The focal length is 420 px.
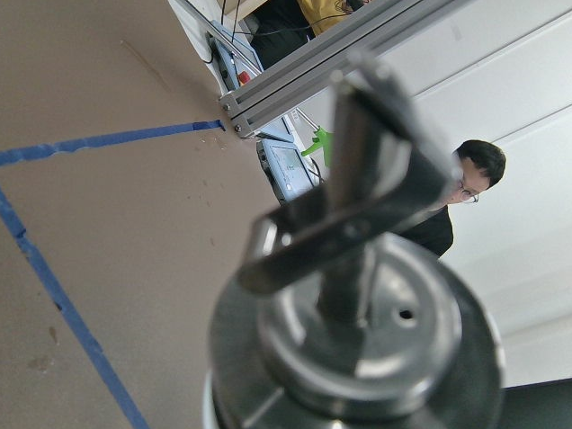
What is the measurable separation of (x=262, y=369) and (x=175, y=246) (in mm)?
254

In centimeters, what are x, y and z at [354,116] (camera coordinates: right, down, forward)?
(1.9, -2.7, 11.3)

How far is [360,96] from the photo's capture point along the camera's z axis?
11.1 cm

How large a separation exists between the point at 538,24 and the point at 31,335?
257.5cm

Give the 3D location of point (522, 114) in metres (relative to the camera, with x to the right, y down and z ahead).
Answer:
(1.273, -0.537, 2.228)

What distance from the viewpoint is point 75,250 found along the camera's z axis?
278 mm

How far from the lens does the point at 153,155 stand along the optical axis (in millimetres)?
402

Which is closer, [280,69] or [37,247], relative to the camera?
[37,247]

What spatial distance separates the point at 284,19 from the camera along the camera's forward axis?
1.535 m

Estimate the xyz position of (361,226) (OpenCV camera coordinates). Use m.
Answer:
(0.022, 0.003, 0.121)

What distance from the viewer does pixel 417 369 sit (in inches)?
5.05

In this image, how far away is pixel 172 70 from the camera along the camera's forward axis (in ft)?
1.684

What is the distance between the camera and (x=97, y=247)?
296mm

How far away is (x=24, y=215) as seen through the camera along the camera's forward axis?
25.7 cm

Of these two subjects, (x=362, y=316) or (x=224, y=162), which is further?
(x=224, y=162)

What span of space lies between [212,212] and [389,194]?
352 mm

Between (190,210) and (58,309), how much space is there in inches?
7.21

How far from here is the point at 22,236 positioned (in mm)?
249

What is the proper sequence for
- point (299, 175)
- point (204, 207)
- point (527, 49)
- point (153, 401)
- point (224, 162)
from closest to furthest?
point (153, 401) < point (204, 207) < point (224, 162) < point (299, 175) < point (527, 49)

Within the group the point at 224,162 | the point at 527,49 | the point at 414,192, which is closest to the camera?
the point at 414,192

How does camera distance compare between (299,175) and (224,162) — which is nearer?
(224,162)

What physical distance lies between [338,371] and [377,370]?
1.2cm

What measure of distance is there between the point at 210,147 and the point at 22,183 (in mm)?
270
